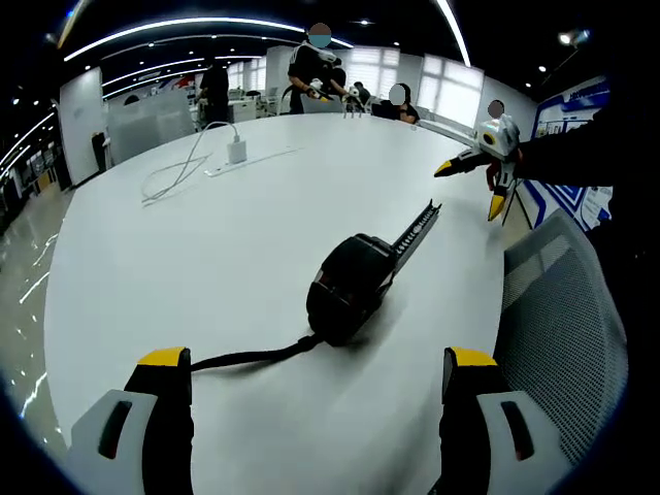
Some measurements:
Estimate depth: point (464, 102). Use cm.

313.2

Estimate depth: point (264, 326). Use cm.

19.4

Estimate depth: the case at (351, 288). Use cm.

14.5

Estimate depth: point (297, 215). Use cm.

33.2

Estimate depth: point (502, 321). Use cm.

22.6

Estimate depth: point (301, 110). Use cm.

132.5

